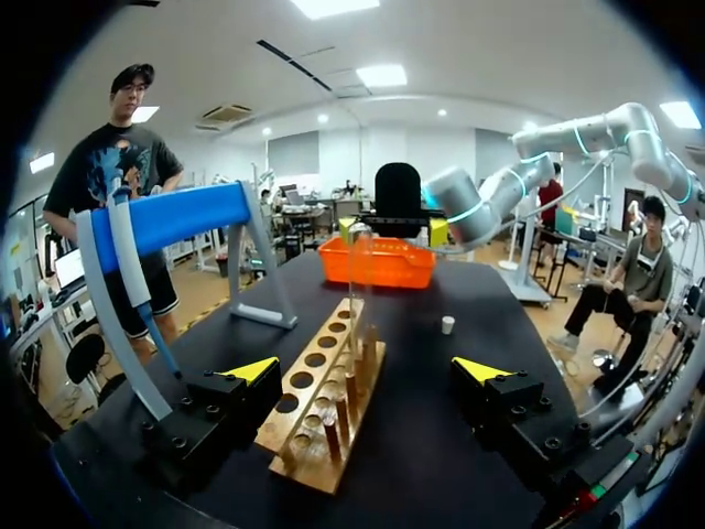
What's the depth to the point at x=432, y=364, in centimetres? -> Approximately 32.2 centimetres
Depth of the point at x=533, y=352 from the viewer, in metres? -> Approximately 0.314 metres
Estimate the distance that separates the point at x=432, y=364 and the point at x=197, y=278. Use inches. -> Approximately 131.2 inches
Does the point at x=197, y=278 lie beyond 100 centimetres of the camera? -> Yes
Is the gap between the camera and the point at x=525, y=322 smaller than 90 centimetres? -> Yes
